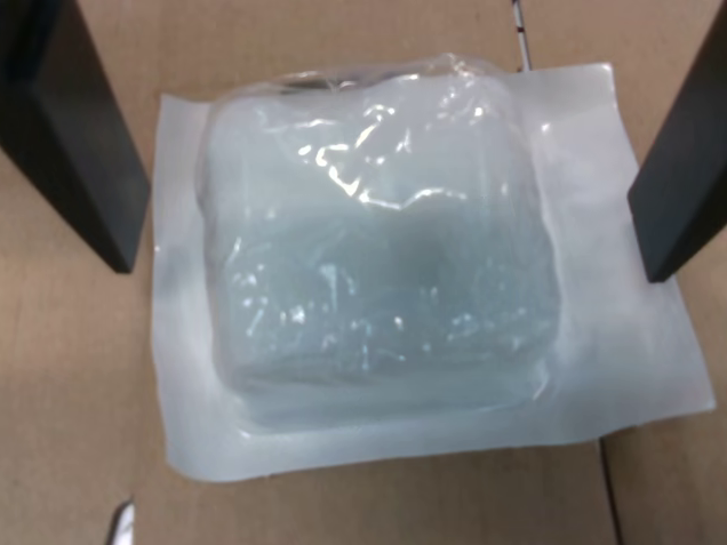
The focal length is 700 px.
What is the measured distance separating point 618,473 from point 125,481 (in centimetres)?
8.0

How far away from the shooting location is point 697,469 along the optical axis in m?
0.115

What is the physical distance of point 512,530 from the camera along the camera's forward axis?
0.111 meters

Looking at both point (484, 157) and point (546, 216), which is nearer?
point (484, 157)

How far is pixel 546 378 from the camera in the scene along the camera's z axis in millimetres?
118

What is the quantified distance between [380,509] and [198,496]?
0.096ft

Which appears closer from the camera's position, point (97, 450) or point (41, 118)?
point (41, 118)

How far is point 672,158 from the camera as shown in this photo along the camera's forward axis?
4.18 inches

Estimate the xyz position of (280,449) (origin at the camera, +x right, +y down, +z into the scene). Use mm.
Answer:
(-13, 28, 114)

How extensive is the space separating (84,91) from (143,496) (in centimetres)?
6.3

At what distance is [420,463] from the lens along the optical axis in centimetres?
11.6

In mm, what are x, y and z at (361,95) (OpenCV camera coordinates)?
(0, -27, 109)

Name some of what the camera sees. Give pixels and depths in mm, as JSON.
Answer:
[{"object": "packet", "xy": [375, 272], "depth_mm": 100}]

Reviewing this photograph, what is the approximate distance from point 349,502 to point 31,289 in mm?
69

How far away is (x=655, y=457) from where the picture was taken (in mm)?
116

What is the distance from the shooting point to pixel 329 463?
0.114 metres

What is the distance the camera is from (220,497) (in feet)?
0.375
